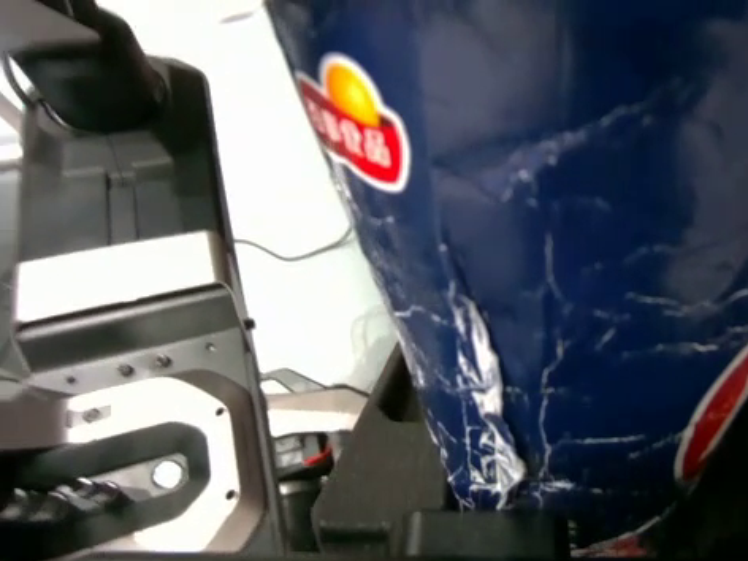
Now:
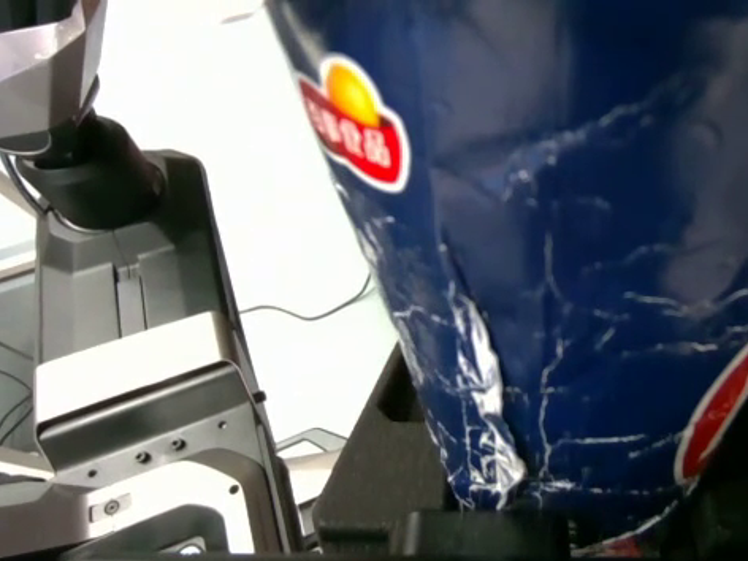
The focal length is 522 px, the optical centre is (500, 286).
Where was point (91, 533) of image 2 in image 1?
[69, 437]
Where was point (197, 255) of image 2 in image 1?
[195, 173]
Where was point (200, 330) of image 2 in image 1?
[194, 248]
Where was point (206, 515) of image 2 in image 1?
[190, 434]
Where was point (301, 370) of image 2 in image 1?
[275, 310]
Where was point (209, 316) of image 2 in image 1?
[205, 235]
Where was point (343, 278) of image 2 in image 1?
[324, 224]
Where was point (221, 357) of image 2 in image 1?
[215, 278]
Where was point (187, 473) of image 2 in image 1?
[172, 390]
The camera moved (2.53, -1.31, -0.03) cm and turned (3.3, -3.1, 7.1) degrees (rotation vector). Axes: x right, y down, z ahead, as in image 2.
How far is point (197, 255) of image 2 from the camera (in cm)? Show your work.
In image 1: (195, 173)
Lens distortion: small
Without the rotation = (195, 173) rotated by (-3.3, 3.1, -7.1) degrees = (225, 242)
Shift in x = 225 - 197 = 28 px
Pixels from centre = 225 - 500 = -275 px
Depth = (focal length * move right - pixels from centre * move ahead) / shift = (522 * 2.53 - (-275) * (-0.03)) / 28 = (1320.66 - 8.25) / 28 = 1312.41 / 28 = 46.9 cm
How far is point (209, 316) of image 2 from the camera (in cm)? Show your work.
In image 1: (205, 235)
Lens distortion: small
Without the rotation = (205, 235) rotated by (-3.3, 3.1, -7.1) degrees = (240, 300)
Shift in x = 240 - 209 = 31 px
Pixels from centre = 240 - 500 = -260 px
Depth = (focal length * move right - pixels from centre * move ahead) / shift = (522 * 2.53 - (-260) * (-0.03)) / 31 = (1320.66 - 7.8) / 31 = 1312.86 / 31 = 42.4 cm
